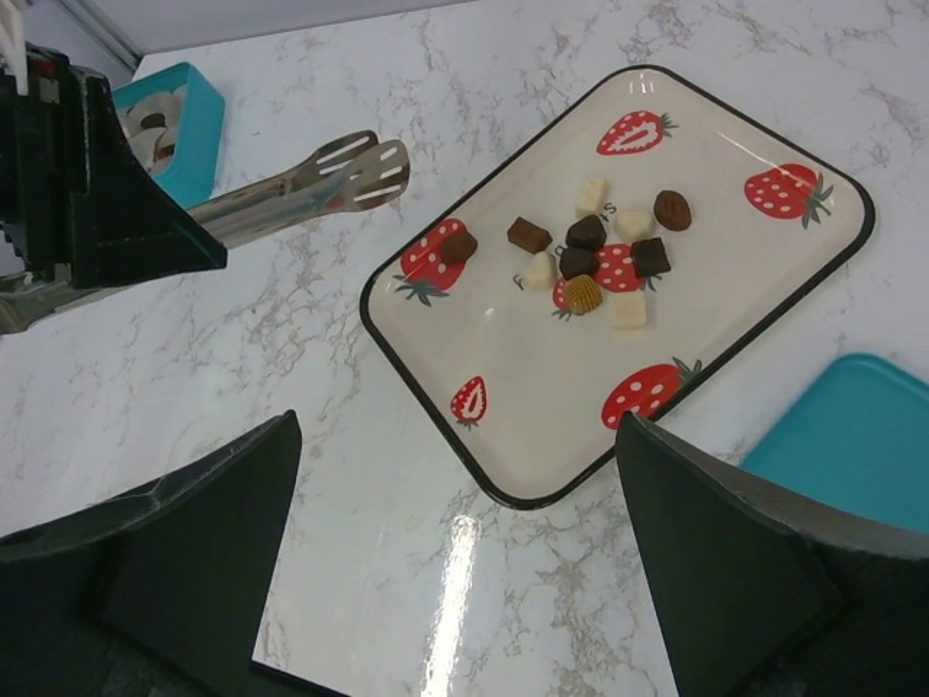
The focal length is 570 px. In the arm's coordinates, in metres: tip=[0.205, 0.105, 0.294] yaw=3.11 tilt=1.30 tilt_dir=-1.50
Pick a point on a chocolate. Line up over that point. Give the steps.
Chocolate: at (527, 235)
Where the gripper would land: (596, 536)
Offset right in the image ≈ -0.032 m
Offset up in the image ≈ 0.246 m
Image right, in the arm's axes = (cos(yaw), sin(yaw)) = (cos(3.11), sin(3.11)) = (-1.000, 0.032)
Image up, in the arm's axes = (-sin(yaw), cos(yaw)) = (-0.032, -1.000)
Move = offset right * image right + offset up * image up = -0.032 * (-1.000, 0.032) + 0.246 * (-0.032, -1.000) = (0.024, -0.247) m
Target = tip + move = (0.205, 0.105) + (0.024, -0.247) = (0.229, -0.142) m
Distance to move = sqrt(0.024^2 + (-0.247)^2) = 0.248 m
Already lined up (within 0.02 m)? 0.248 >= 0.02, so no
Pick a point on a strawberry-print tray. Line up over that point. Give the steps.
Strawberry-print tray: at (527, 384)
Where the gripper would land: (596, 536)
Offset right in the image ≈ -0.043 m
Offset up in the image ≈ 0.117 m
Image right, in the arm's axes = (cos(yaw), sin(yaw)) = (cos(3.11), sin(3.11)) = (-1.000, 0.032)
Image up, in the arm's axes = (-sin(yaw), cos(yaw)) = (-0.032, -1.000)
Move = offset right * image right + offset up * image up = -0.043 * (-1.000, 0.032) + 0.117 * (-0.032, -1.000) = (0.039, -0.118) m
Target = tip + move = (0.205, 0.105) + (0.039, -0.118) = (0.244, -0.013) m
Distance to move = sqrt(0.039^2 + (-0.118)^2) = 0.124 m
Already lined up (within 0.02 m)? 0.124 >= 0.02, so no
